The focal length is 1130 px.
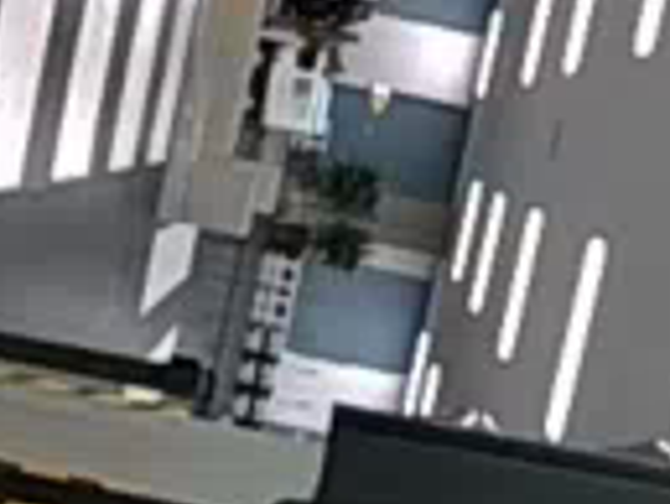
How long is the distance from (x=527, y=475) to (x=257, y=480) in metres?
1.153

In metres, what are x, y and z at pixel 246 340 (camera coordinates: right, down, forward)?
(-0.831, 0.839, 10.820)

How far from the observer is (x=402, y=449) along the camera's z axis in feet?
6.022

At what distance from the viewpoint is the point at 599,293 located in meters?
6.572

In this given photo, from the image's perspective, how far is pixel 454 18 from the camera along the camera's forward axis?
1065.7 centimetres

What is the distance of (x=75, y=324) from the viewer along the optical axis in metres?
5.353

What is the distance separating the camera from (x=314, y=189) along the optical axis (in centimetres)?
1087.9

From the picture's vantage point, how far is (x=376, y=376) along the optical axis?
1100.8cm

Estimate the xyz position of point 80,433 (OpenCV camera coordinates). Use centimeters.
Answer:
(-64.3, 46.1, 289.5)

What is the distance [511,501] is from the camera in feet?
5.974

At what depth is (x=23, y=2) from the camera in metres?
3.509

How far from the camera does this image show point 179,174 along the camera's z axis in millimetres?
7271

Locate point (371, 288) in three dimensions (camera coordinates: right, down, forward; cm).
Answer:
(36.2, 34.9, 1093.1)
